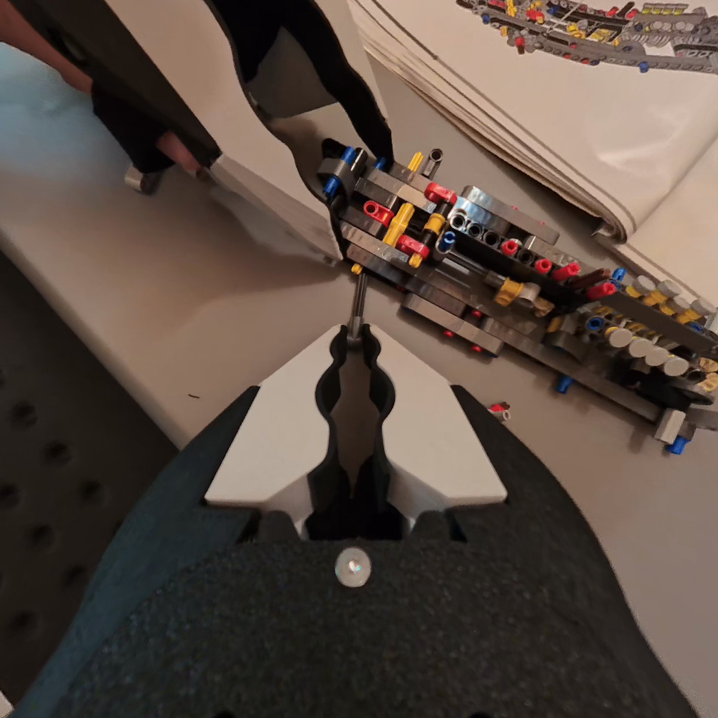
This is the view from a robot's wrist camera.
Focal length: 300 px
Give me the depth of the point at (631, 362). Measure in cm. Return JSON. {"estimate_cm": 14.3}
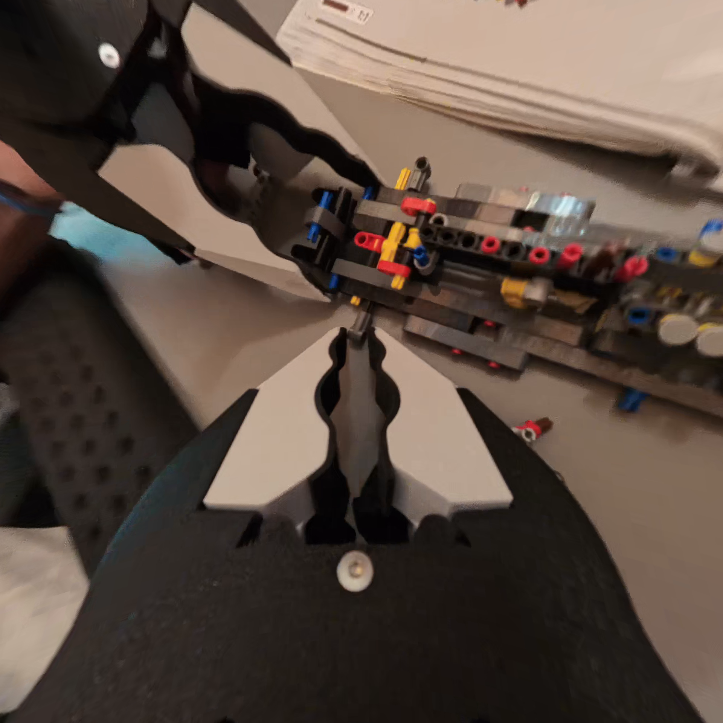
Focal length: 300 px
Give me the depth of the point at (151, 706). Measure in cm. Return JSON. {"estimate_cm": 3.7}
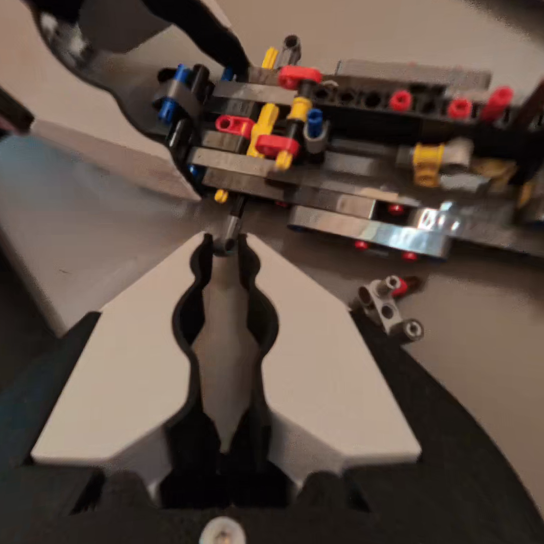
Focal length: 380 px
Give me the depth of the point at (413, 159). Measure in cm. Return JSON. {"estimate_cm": 13.6}
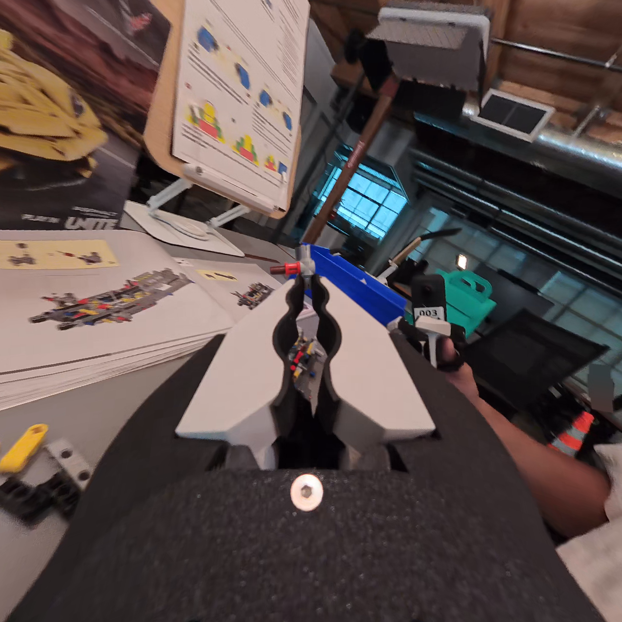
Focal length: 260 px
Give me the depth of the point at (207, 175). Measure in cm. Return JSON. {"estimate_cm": 41.3}
